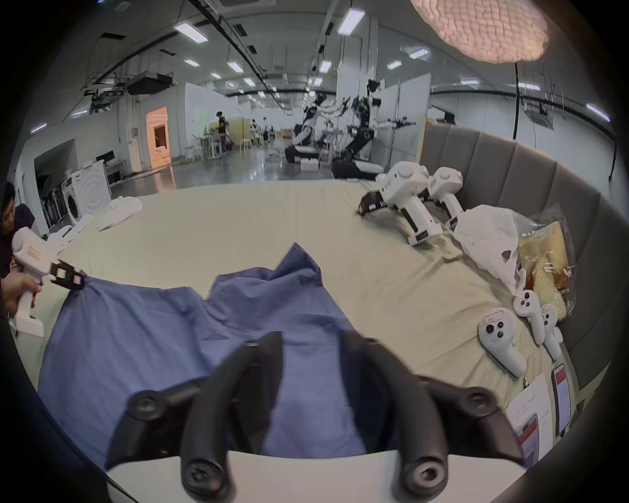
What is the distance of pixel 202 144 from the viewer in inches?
181.13

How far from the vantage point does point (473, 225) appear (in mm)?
370

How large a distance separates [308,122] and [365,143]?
170.1cm

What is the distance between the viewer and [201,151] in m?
4.546

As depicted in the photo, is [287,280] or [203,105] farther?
[203,105]

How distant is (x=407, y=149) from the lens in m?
2.265

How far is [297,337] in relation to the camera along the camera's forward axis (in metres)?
0.213

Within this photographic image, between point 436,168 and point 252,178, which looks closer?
point 436,168

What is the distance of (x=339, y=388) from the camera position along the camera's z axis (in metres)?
0.165

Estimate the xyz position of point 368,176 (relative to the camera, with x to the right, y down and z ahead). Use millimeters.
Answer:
(690, -977, 2230)

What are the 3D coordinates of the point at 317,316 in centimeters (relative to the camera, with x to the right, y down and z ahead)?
(0.4, 8.4, 23.5)

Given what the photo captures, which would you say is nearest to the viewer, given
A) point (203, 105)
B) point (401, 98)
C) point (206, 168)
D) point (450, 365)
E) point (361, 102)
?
point (450, 365)

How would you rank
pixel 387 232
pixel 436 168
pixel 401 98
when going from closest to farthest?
pixel 387 232 < pixel 436 168 < pixel 401 98

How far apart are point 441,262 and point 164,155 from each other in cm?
800.5

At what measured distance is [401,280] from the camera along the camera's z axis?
12.10 inches

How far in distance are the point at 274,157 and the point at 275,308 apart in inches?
180.52

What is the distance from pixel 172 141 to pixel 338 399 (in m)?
7.731

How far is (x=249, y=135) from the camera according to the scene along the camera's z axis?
5.422 meters

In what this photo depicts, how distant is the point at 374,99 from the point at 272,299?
2437 millimetres

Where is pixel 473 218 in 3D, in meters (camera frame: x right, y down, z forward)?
(0.430, -0.091, 0.379)

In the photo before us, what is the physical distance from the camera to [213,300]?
235mm

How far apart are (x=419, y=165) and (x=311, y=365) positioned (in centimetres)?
48.6

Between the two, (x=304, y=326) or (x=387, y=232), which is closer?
(x=304, y=326)
